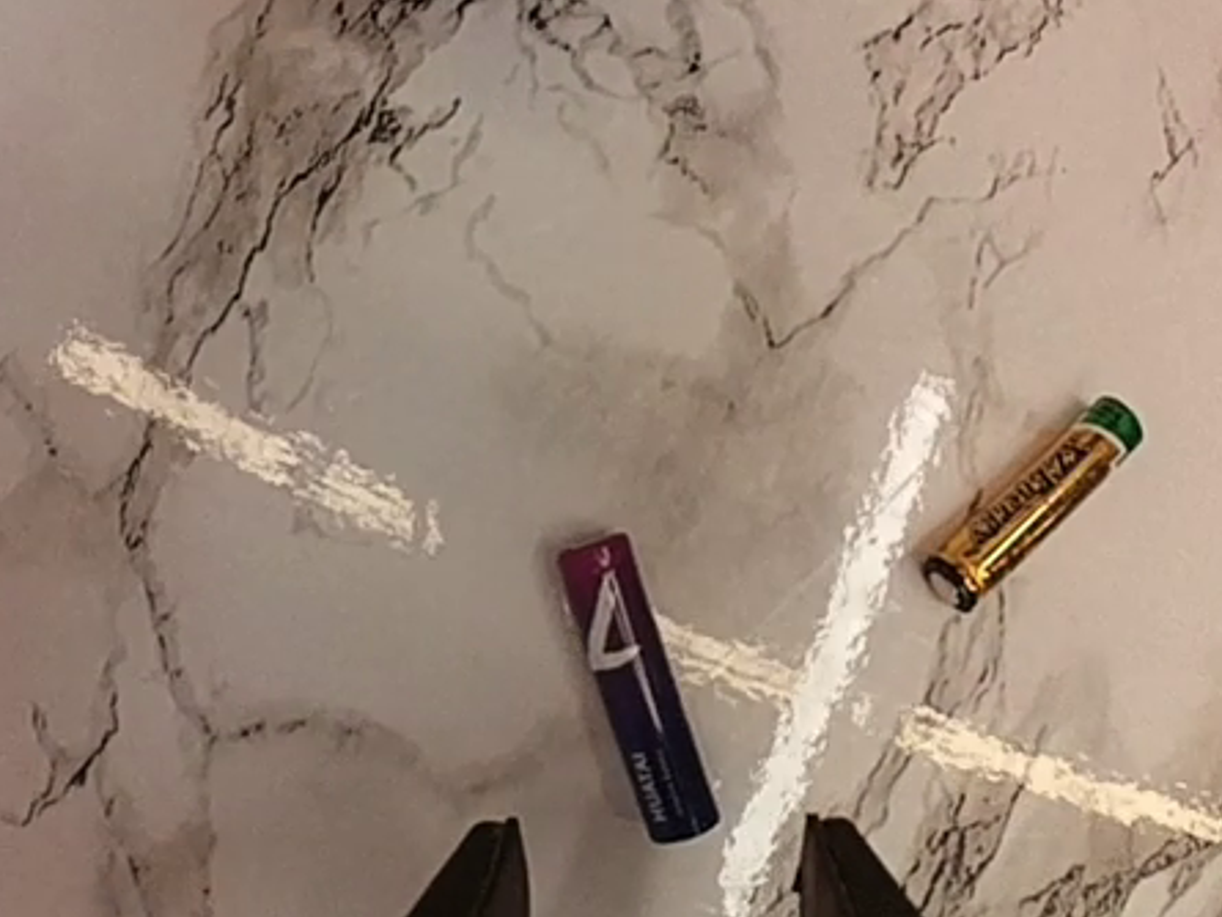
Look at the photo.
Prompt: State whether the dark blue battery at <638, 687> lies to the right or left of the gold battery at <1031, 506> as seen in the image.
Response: left

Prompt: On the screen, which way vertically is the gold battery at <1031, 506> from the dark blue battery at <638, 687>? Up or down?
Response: up

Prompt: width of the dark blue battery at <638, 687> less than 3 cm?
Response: Yes.

